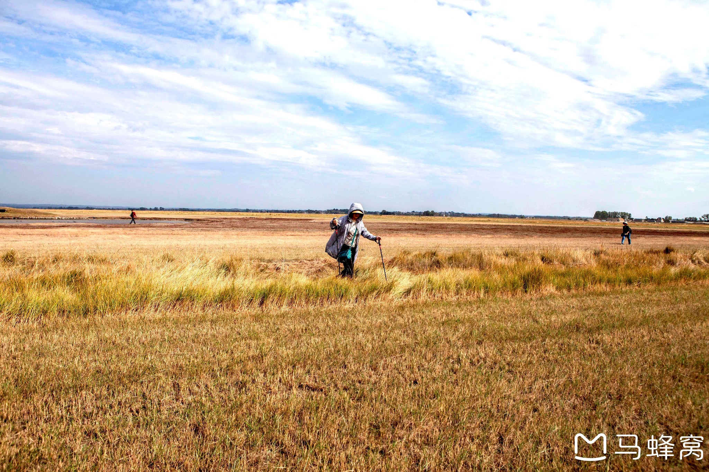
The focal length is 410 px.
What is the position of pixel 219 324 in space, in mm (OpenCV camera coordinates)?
(-2321, 1525, 7105)

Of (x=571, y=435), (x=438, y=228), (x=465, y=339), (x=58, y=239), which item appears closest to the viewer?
(x=571, y=435)

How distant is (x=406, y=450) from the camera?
3.53 m

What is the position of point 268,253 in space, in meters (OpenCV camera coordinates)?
(-4.27, 0.88, 20.48)

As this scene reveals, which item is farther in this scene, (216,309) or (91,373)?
(216,309)

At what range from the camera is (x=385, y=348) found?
19.4 feet

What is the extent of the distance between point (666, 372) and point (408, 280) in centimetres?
649

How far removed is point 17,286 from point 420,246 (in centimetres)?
2309

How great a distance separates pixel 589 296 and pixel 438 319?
5192 mm

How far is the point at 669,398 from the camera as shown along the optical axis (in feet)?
14.7

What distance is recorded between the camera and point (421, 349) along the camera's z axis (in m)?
5.93

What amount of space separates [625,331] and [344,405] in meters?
5.42

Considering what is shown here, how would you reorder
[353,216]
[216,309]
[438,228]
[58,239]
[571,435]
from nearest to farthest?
[571,435]
[216,309]
[353,216]
[58,239]
[438,228]

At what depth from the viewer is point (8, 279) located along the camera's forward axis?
878 centimetres

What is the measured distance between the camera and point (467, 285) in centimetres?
1102

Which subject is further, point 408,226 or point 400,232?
point 408,226

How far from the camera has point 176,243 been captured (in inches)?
1062

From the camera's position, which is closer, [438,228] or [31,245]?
[31,245]

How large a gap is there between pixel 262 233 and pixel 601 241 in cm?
3317

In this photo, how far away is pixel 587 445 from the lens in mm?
3684

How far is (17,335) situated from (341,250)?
6.91 metres

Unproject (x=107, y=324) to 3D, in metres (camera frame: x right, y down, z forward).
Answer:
(-4.15, 1.49, 6.92)

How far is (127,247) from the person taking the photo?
22609 mm
